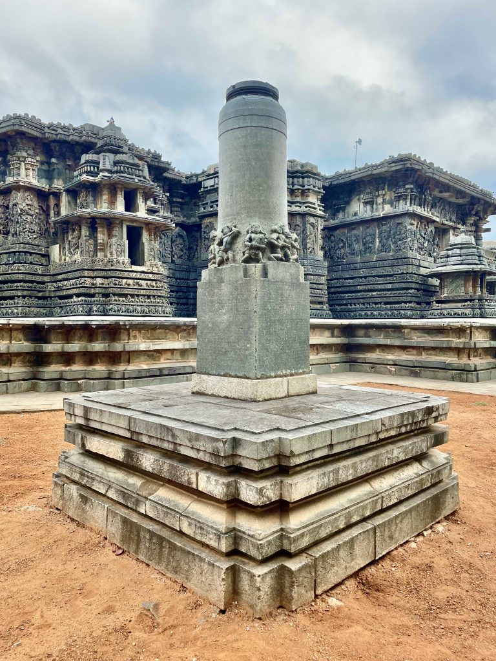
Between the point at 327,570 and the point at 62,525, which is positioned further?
the point at 62,525

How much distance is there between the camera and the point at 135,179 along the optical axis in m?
16.3

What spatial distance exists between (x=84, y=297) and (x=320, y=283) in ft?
34.6

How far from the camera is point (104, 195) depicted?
16.2 meters

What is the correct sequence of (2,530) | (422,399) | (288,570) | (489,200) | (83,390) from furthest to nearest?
(489,200) > (83,390) > (422,399) > (2,530) > (288,570)

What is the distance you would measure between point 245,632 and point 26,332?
9290 millimetres

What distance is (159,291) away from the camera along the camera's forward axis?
1664cm

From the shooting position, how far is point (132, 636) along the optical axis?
246 cm

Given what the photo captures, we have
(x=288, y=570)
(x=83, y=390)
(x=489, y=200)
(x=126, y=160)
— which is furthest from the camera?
(x=489, y=200)

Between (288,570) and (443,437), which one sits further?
(443,437)

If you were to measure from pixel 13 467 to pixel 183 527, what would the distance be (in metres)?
3.08

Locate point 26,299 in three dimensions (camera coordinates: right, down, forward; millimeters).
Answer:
(-8085, -1142, 16500)

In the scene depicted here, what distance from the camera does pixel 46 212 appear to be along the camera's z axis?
17.7 metres

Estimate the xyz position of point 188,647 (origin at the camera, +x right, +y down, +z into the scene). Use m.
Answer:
(-0.31, 1.64, 2.34)

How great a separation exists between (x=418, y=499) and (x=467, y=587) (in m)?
0.79

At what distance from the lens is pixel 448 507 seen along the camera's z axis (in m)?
3.99

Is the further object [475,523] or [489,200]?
[489,200]

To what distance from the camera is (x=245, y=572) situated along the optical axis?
261 centimetres

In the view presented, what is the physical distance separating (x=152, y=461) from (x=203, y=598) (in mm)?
1003

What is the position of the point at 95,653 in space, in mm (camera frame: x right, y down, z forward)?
(-786, 1664, 2330)

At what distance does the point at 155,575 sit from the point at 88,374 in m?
7.67

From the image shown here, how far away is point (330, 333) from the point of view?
561 inches

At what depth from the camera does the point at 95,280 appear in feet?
51.6
